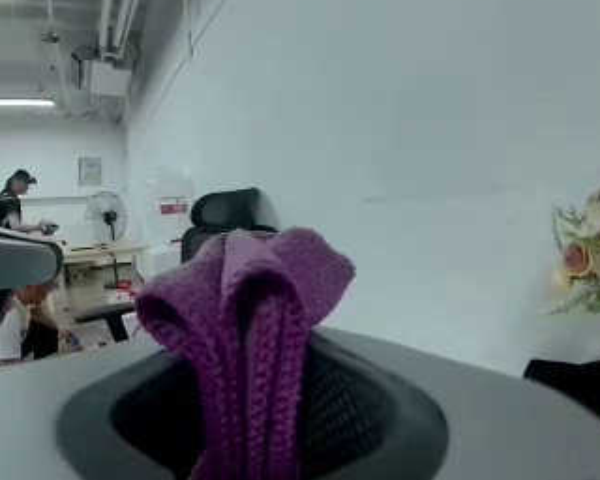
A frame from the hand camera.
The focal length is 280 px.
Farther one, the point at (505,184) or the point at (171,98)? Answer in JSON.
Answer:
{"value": "point at (171,98)"}
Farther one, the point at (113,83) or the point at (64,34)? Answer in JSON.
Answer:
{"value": "point at (113,83)"}
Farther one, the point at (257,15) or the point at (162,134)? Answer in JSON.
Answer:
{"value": "point at (162,134)"}
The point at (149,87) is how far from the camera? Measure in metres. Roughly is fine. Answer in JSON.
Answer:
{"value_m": 2.3}
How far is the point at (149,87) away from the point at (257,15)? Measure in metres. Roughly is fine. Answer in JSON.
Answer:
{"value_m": 2.1}
